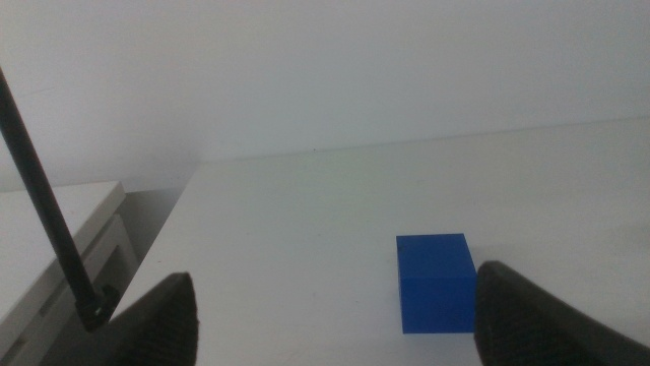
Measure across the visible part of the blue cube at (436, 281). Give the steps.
Actual span ≈ 6.9 cm
Endpoints: (435, 235), (439, 333)
Apparent span = √((439 − 435)² + (333 − 235)²) = 98 px
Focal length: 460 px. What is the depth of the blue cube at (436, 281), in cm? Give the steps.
Depth = focal length × actual span ÷ apparent span = 460 × 6.9 ÷ 98 = 32.4 cm
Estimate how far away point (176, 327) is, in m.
0.10
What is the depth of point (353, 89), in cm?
61.1
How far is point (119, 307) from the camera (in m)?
0.41
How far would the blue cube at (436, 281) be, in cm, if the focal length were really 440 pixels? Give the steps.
Depth = focal length × actual span ÷ apparent span = 440 × 6.9 ÷ 98 = 31.0 cm
